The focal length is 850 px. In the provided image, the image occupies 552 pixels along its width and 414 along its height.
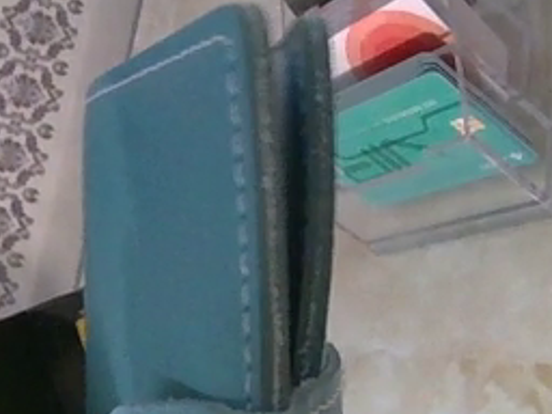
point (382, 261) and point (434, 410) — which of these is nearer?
point (434, 410)

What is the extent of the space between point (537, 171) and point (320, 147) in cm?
24.4

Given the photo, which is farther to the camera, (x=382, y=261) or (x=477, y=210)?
(x=382, y=261)

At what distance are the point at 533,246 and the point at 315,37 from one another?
0.796 feet

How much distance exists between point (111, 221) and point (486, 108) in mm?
224

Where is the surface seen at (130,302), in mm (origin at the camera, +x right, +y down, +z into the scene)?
(-16, 11, 96)

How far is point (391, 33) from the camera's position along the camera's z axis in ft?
1.016

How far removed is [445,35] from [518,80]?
0.036 metres

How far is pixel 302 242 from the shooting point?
0.278 feet

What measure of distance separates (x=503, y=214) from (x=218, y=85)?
0.259 m

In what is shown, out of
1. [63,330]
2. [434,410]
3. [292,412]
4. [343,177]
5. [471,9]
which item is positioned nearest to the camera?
[292,412]

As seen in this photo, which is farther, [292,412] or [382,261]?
[382,261]

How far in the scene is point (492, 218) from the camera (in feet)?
1.081

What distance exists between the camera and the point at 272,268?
0.082m

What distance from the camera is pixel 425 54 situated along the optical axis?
295 mm

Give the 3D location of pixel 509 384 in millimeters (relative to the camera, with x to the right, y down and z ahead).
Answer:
(83, 63, 307)

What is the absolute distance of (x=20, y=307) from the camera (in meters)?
0.758

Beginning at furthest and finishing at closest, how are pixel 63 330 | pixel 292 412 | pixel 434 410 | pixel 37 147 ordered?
1. pixel 37 147
2. pixel 434 410
3. pixel 63 330
4. pixel 292 412

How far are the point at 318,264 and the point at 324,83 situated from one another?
0.018 metres

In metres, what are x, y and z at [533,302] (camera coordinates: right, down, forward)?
(0.091, 0.034, 0.306)

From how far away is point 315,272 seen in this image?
8.4cm

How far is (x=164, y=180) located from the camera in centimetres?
9.0

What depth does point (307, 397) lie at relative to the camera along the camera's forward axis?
83 millimetres
